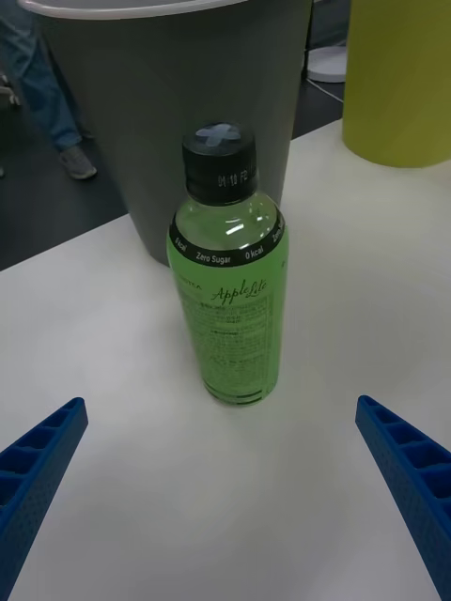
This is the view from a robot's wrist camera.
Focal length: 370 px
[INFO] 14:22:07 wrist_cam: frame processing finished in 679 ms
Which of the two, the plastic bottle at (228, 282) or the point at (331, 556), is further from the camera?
point at (331, 556)
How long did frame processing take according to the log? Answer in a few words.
679 ms
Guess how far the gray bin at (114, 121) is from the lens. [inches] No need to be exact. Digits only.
10
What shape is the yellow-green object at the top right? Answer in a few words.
Roughly cylindrical
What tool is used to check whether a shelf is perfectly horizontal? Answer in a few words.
A spirit level
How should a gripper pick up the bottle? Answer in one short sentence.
Grip it gently around the middle of its body and keep it upright while lifting.
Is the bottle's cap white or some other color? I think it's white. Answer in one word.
Black
